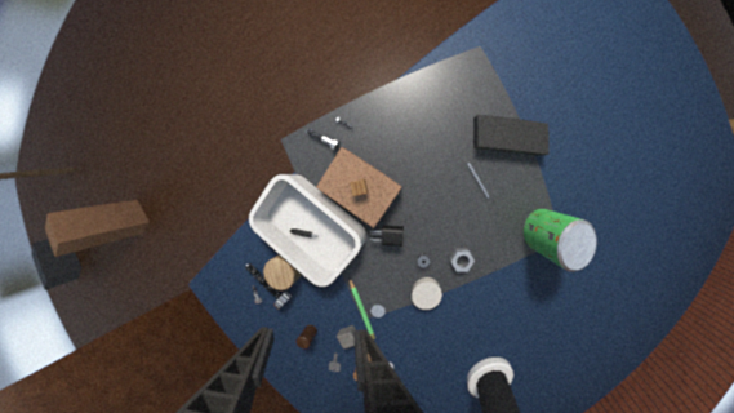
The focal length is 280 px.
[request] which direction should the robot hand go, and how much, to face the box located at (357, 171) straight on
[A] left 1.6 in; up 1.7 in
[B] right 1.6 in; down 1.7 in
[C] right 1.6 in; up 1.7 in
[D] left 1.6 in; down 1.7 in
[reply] C
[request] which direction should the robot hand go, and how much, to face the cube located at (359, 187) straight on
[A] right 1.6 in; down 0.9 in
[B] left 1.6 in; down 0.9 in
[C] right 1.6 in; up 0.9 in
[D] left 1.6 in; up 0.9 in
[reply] C
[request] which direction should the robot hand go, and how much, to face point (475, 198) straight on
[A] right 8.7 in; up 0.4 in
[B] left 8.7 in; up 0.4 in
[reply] A
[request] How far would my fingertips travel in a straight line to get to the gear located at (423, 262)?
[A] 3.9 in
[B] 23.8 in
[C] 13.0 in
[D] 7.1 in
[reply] C
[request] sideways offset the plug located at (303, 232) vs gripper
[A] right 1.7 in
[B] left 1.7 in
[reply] B
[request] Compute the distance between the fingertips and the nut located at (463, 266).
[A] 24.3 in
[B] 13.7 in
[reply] B
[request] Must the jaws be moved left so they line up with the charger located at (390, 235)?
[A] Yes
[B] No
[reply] B
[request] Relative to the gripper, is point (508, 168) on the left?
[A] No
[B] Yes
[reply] A
